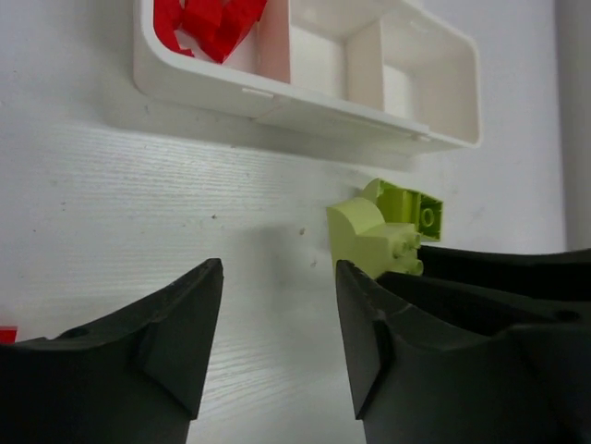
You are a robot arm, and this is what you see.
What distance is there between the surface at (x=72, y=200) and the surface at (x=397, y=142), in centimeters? Best guess: 23.6 cm.
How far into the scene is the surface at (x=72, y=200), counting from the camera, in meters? Around 0.182 m.
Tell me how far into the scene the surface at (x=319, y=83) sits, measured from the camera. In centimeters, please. I'd estimate 28.1 cm.
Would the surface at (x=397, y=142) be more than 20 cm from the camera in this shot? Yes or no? yes
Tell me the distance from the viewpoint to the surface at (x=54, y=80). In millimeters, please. Roughly 179 mm from the viewpoint.
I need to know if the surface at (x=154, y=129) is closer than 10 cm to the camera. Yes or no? no
